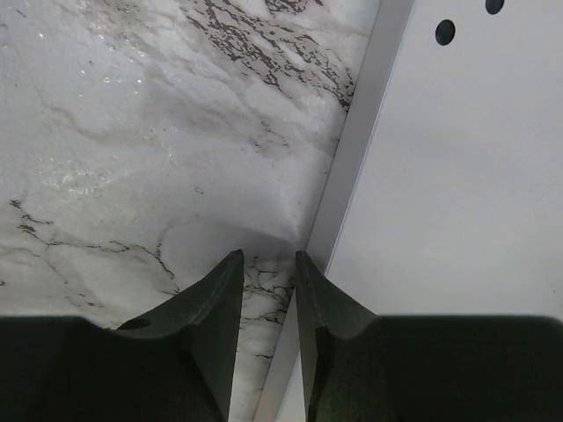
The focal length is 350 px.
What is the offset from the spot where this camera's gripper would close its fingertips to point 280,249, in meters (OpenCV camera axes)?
(0.005, -0.004, 0.005)

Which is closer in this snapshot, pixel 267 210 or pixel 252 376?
pixel 267 210

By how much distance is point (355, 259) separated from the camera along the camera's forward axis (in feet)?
0.523

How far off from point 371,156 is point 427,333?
0.117 meters

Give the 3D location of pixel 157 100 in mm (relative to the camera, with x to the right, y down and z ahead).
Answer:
(-46, -41, 123)

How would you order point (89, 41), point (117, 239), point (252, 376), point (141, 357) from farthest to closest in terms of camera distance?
point (252, 376), point (117, 239), point (89, 41), point (141, 357)

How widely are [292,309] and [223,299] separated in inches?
2.89

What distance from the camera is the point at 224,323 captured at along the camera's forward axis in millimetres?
98

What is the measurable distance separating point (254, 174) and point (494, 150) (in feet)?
0.353

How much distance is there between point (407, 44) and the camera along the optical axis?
129 millimetres

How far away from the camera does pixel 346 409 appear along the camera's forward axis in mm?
49

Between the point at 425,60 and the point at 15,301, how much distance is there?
0.189 m

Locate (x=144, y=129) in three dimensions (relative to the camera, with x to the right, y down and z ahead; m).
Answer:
(-0.051, -0.031, 0.126)

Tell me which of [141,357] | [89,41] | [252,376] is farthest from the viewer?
[252,376]

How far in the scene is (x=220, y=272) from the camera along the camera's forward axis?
0.116 meters

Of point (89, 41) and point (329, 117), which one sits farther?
point (329, 117)

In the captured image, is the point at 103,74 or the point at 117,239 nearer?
the point at 103,74

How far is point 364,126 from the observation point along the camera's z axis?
13.5cm

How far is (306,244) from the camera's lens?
157mm

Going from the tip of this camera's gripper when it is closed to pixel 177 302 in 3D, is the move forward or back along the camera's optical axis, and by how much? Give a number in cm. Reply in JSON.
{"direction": "back", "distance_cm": 6.0}

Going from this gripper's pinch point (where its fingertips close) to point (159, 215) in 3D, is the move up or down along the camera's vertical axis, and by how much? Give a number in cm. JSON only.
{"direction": "up", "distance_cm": 1.9}

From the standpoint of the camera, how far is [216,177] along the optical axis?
13.7cm

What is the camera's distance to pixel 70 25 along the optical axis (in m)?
0.111

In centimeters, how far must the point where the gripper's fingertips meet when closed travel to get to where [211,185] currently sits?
4.0

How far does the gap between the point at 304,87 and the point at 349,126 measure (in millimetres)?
24

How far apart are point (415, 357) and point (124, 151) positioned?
0.125 m

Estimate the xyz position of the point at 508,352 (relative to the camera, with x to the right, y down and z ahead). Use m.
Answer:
(0.021, 0.013, 0.032)
